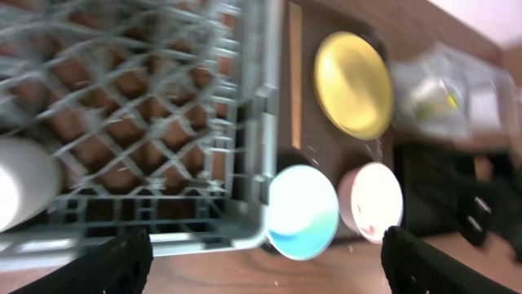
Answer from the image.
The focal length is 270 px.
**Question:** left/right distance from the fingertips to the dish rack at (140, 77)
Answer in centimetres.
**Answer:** left: 14.3 cm

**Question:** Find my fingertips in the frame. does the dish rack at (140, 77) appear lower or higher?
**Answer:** higher

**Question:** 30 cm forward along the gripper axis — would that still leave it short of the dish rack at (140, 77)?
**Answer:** no

